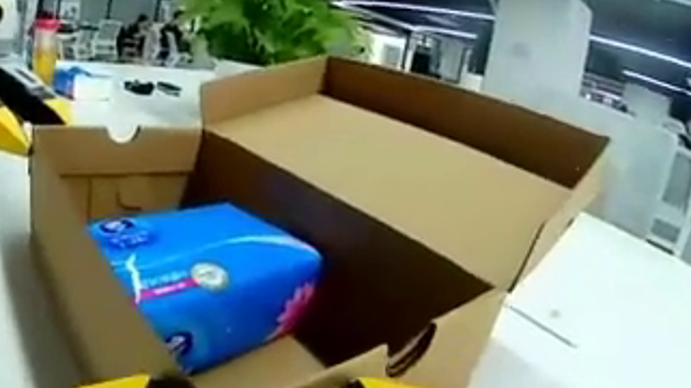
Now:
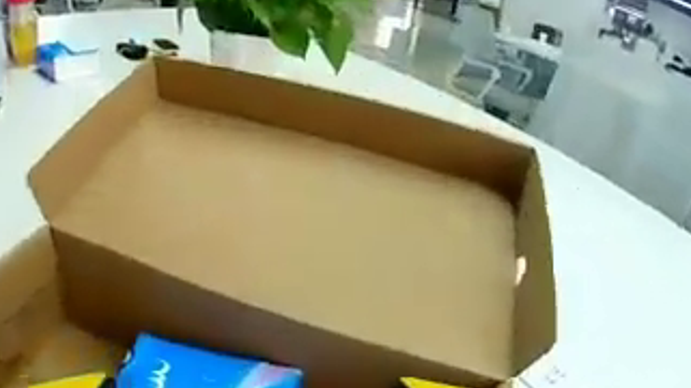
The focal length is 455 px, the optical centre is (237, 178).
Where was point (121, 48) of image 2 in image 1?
[129, 84]
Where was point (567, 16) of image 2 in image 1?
[542, 98]
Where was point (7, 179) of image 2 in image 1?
hidden
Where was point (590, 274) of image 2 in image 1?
[551, 252]
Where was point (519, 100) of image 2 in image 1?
hidden
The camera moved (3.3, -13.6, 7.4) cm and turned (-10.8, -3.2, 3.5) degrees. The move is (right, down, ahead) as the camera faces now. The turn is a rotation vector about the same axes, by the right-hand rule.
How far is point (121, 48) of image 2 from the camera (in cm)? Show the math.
Match in image 1: (129, 84)
Lens distortion: too large to triangulate
Depth ≈ 104.4 cm
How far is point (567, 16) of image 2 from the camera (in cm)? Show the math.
Match in image 1: (542, 98)
Lens distortion: too large to triangulate
Depth ≈ 373.3 cm
